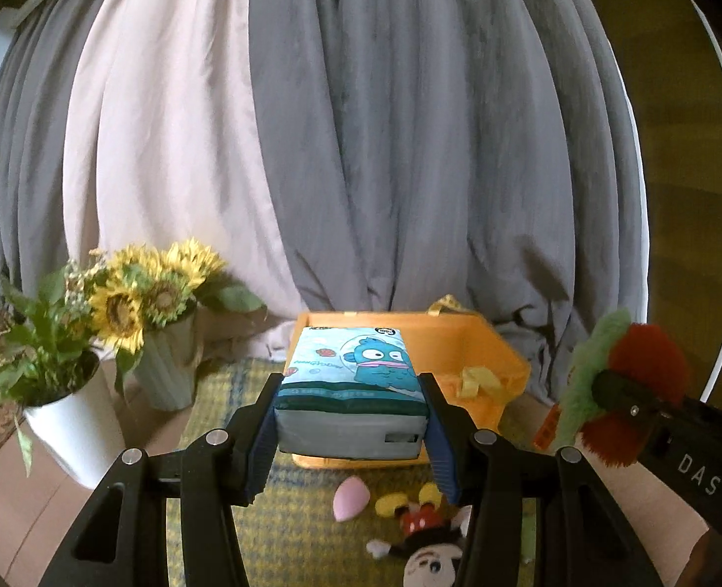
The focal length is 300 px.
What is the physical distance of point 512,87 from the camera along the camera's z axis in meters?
0.36

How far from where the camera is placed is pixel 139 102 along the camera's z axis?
36.3cm

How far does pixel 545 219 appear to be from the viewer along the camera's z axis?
40.8cm

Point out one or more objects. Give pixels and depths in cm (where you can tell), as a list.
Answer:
- Mickey Mouse plush [428, 559]
- open orange box [478, 347]: 44.0 cm
- plush toy [640, 367]
- pink sponge [352, 497]: 27.1 cm
- tissue pack [354, 386]: 10.1 cm
- yellow-green mat [295, 510]: 27.2 cm

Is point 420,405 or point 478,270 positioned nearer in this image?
point 420,405

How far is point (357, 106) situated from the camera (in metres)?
0.40

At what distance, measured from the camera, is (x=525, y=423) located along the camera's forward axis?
0.42m

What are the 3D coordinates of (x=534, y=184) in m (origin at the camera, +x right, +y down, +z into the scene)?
(0.273, -0.171, 0.398)

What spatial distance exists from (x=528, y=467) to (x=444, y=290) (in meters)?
0.46

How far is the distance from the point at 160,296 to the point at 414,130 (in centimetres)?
44.1

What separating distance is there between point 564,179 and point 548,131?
0.08 m

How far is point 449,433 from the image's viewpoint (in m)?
0.08

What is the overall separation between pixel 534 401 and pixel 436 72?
1.932 ft

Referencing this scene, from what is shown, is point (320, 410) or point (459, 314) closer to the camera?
point (320, 410)

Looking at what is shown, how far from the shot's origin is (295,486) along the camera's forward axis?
12.08 inches

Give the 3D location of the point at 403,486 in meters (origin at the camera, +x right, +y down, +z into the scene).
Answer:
(0.054, 0.233, 0.315)

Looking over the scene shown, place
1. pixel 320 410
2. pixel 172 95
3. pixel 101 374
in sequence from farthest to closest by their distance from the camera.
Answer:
pixel 172 95 > pixel 101 374 > pixel 320 410

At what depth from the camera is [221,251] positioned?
1.593ft
